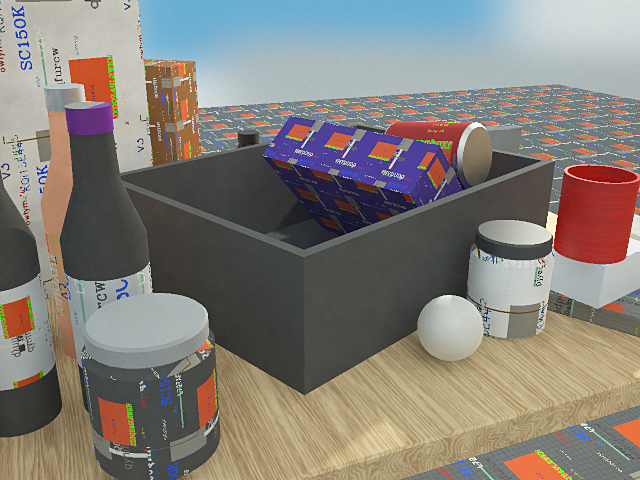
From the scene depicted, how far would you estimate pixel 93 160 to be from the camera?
0.44 metres

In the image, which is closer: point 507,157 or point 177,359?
point 177,359

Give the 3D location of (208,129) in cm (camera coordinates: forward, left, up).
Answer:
(437.4, 73.5, 72.9)

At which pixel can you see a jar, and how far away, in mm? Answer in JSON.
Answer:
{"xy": [151, 386], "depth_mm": 404}

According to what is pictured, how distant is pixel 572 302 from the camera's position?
651mm

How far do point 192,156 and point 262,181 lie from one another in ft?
0.30

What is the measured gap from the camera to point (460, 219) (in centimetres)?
63.6

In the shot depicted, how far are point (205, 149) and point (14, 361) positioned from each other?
11.412 feet

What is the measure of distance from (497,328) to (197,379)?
0.30 metres

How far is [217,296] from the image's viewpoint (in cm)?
58.4

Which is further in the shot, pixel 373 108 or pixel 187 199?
pixel 373 108

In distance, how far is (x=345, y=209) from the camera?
0.77 metres

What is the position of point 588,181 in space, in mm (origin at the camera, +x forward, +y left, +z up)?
(595, -241, 53)

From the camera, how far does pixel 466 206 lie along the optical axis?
0.64 metres

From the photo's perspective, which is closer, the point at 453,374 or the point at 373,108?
the point at 453,374

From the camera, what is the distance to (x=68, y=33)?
635 mm

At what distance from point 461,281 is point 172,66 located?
0.40 m

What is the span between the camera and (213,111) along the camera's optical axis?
16.321 ft

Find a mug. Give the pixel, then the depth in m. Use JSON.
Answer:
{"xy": [596, 213], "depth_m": 0.600}
